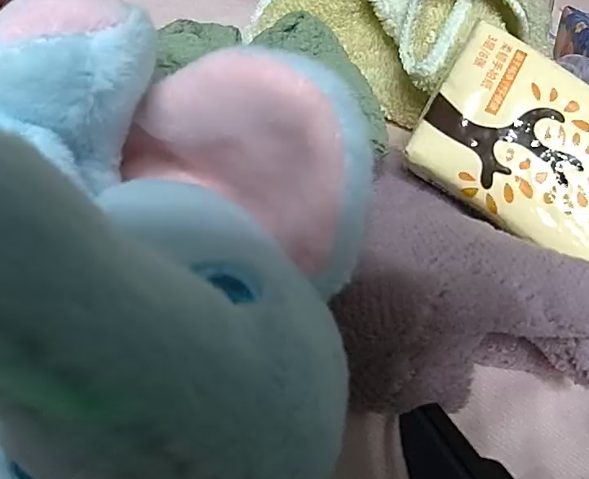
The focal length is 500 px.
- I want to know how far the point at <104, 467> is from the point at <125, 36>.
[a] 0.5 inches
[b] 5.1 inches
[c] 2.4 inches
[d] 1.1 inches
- [c]
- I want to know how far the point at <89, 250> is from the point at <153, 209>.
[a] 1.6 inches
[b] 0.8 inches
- [b]
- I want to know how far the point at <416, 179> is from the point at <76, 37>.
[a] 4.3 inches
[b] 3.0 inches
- [a]
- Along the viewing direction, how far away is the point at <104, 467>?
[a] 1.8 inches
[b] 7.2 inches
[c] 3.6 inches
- [a]
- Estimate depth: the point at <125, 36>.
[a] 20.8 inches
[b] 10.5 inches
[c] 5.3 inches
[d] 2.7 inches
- [d]
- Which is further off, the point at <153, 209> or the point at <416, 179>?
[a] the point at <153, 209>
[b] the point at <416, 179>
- [b]
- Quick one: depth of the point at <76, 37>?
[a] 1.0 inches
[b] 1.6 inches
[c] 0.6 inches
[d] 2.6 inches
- [d]
